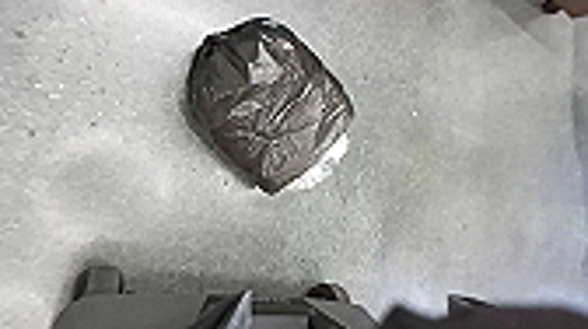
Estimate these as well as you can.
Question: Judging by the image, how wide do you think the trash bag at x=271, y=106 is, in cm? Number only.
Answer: 36.1

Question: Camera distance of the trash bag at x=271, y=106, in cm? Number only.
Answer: 63.9

